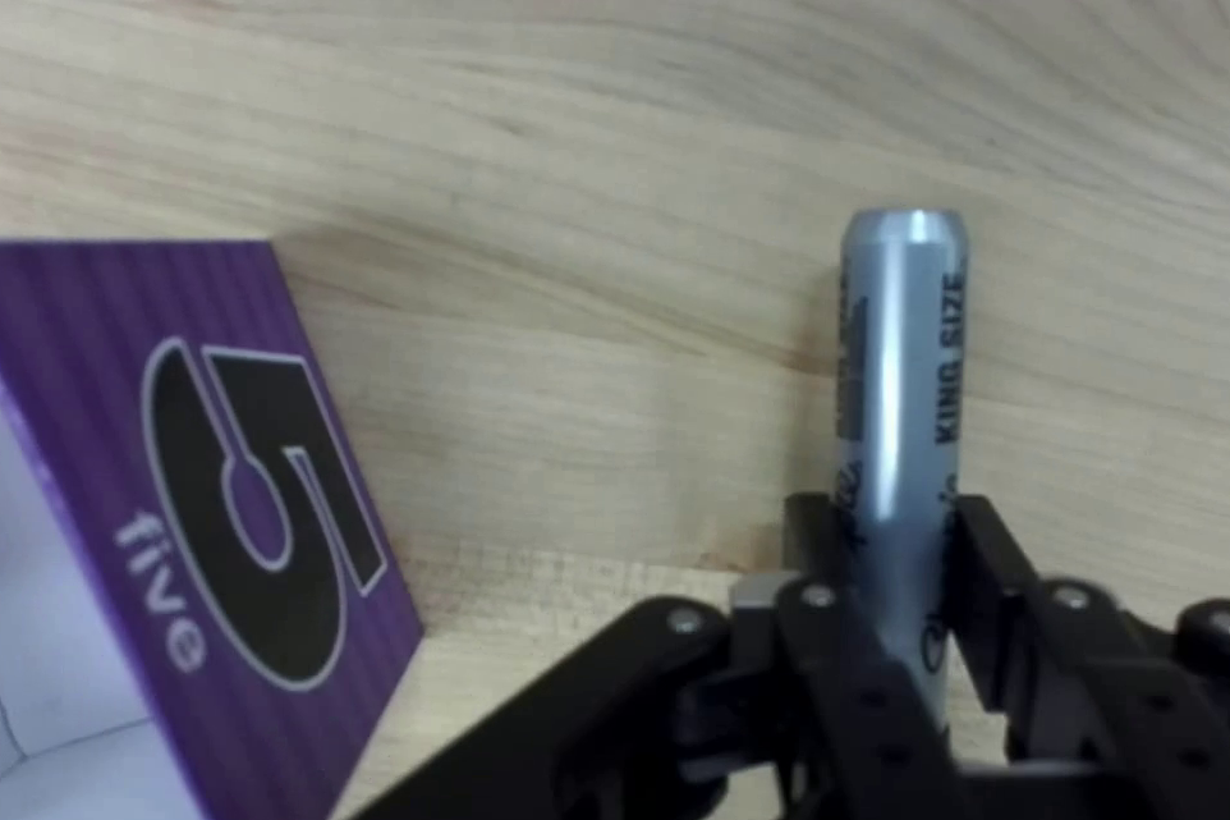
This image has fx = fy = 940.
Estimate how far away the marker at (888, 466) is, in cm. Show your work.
Actual size ≈ 2.0 cm
Edge pixels: (838, 465), (957, 468)
Apparent size = √((957 − 838)² + (468 − 465)²) = 119 px
Distance = focal length × actual size ÷ apparent size = 940 × 2.0 ÷ 119 = 15.8 cm
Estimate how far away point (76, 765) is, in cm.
16.7
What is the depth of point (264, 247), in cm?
16.1
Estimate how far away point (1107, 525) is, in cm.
19.3
